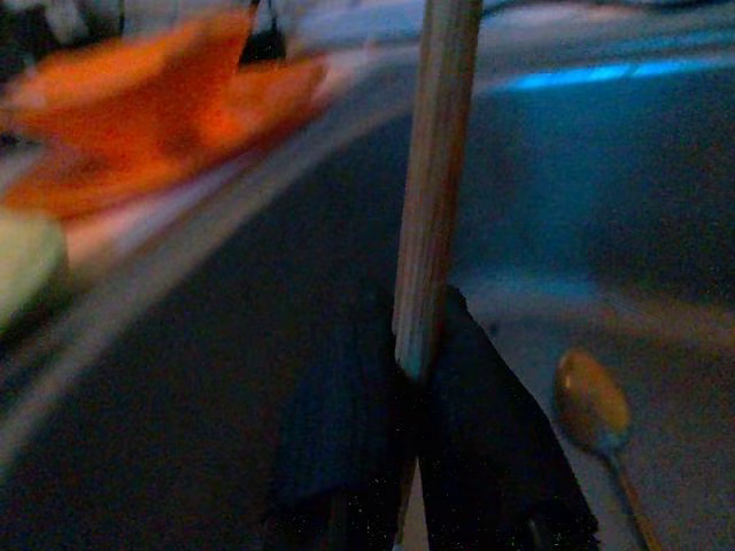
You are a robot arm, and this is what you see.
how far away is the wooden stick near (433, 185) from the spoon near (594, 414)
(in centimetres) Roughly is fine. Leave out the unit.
26
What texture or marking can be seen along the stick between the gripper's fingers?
lengthwise wood grain
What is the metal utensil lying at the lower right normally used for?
eating or stirring food
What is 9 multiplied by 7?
sixty-three
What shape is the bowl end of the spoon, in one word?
oval
